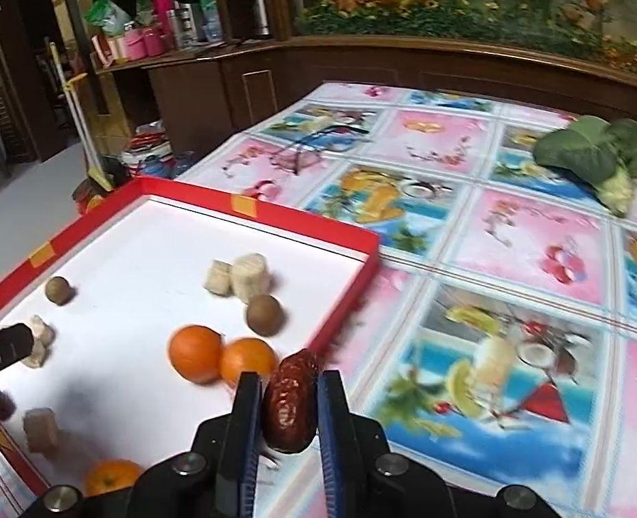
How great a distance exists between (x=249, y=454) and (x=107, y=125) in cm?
236.9

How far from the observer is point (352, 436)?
0.082m

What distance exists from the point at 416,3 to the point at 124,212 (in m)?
1.149

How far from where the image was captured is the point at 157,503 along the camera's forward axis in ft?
0.190

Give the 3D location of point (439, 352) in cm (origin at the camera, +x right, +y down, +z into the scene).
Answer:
(7.3, 5.5, 24.1)

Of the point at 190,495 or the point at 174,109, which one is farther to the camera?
the point at 174,109

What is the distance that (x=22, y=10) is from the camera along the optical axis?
2.540 m

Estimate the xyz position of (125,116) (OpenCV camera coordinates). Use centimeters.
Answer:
(-96.7, -73.9, 189.6)

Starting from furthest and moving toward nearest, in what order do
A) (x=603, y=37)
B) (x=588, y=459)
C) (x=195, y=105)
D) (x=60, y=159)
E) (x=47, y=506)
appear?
(x=60, y=159)
(x=195, y=105)
(x=603, y=37)
(x=588, y=459)
(x=47, y=506)

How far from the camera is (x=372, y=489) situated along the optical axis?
0.070 m

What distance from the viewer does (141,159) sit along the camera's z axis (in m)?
1.749

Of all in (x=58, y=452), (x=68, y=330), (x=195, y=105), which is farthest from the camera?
(x=195, y=105)

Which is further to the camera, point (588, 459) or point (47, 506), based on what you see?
point (588, 459)

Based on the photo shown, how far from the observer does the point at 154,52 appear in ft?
5.104

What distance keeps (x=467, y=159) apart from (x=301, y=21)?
116.4cm

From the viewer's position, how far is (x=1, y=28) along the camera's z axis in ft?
7.538

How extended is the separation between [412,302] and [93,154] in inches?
82.18

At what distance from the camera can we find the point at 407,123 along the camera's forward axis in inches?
19.92

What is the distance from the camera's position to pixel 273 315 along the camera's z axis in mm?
252

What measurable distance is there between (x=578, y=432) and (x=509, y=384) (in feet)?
0.169

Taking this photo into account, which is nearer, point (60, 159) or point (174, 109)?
point (174, 109)

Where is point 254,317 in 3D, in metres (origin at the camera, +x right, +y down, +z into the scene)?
(-0.039, 0.036, 0.251)

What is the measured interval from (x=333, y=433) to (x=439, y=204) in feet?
1.033
